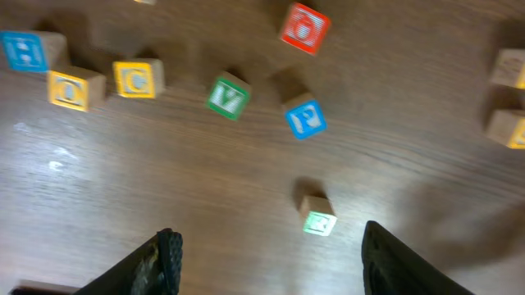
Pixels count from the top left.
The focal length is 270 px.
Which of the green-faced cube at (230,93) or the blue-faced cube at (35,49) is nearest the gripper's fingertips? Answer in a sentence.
Comparing distances from the fingertips to the green-faced cube at (230,93) and to the blue-faced cube at (35,49), the shorter one belongs to the green-faced cube.
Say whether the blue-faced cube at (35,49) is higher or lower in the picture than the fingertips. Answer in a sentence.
The blue-faced cube at (35,49) is higher in the picture.
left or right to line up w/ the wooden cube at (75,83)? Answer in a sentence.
Aligning the TCP with the wooden cube at (75,83) requires a shift to the left.
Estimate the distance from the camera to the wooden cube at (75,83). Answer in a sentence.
In camera coordinates, the wooden cube at (75,83) has a depth of 23.0 centimetres.
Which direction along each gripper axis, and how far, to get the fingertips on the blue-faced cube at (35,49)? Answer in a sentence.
The gripper should go 18.9 centimetres to the left, 4.9 centimetres up and 16.1 centimetres forward.
